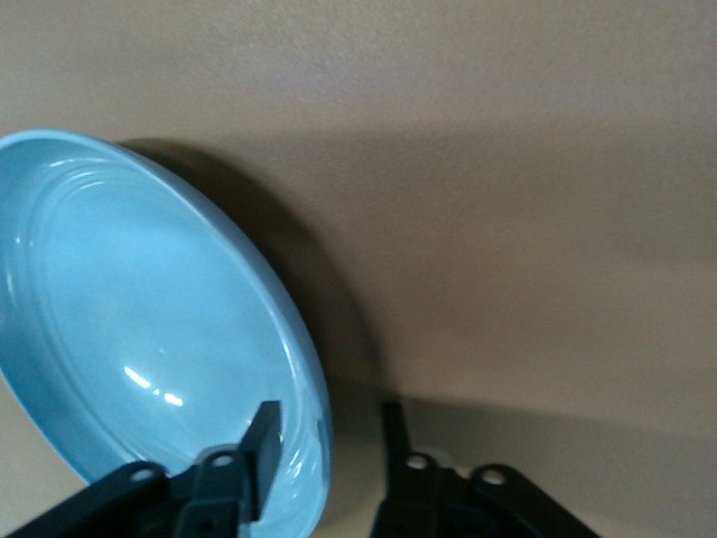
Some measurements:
Question: For pixel (98, 212) and pixel (335, 137), whose distance to the camera is larger?
Answer: Pixel (98, 212).

Question: What distance separates pixel (453, 350) from the camera in meters?
Answer: 0.146 m.

Question: Work out whether pixel (452, 34) or pixel (343, 416) is the more distant one.
Answer: Pixel (343, 416).

Question: Let me know the depth of pixel (404, 30). I need it in meters.
Answer: 0.116 m.

Question: Roughly how far is pixel (335, 137) from pixel (347, 70) in the actual scene in meters?
Answer: 0.020 m.

Question: Could you work out the distance between pixel (343, 416) and pixel (452, 34) in meters?
Answer: 0.141 m.

Question: Work out how far pixel (347, 70) is from the camera's viewpoint. I need it in meters.
Answer: 0.126 m.

